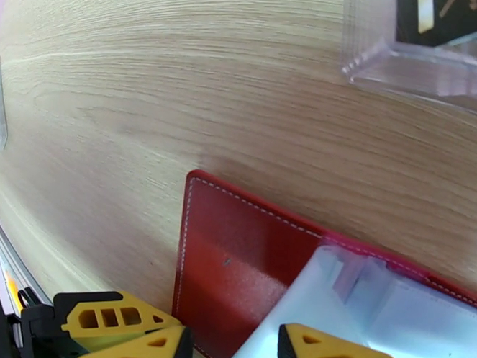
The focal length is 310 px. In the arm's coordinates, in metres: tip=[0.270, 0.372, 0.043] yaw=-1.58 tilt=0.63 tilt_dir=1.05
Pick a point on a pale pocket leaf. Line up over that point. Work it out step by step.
Pale pocket leaf: at (314, 314)
Where the gripper would land: (276, 296)
Error right in the image ≈ 0.020 m
Error up in the image ≈ 0.003 m
Image right, in the arm's axes = (cos(yaw), sin(yaw)) = (cos(-1.58), sin(-1.58)) = (-0.009, -1.000)
Image up, in the arm's axes = (-sin(yaw), cos(yaw)) = (1.000, -0.009)
Move = error right × image right + error up × image up = 0.020 × (-0.009, -1.000) + 0.003 × (1.000, -0.009) = (0.003, -0.020) m
Goal = tip + move = (0.270, 0.372) + (0.003, -0.020) = (0.273, 0.352) m
Length of the move = √(0.003² + (-0.020)²) = 0.02022 m
Lined up before the move (within 0.02 m)? 0.02022 ≥ 0.02, so no
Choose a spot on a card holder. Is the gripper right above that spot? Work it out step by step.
Card holder: at (235, 271)
Where the gripper would land: (276, 296)
Error right in the image ≈ -0.019 m
Error up in the image ≈ 0.007 m
Image right, in the arm's axes = (cos(yaw), sin(yaw)) = (cos(-1.58), sin(-1.58)) = (-0.009, -1.000)
Image up, in the arm's axes = (-sin(yaw), cos(yaw)) = (1.000, -0.009)
Move = error right × image right + error up × image up = -0.019 × (-0.009, -1.000) + 0.007 × (1.000, -0.009) = (0.007, 0.019) m
Goal = tip + move = (0.270, 0.372) + (0.007, 0.019) = (0.277, 0.391) m
Length of the move = √(0.007² + 0.019²) = 0.02025 m
Lined up (within 0.02 m)? 0.02025 ≥ 0.02, so no
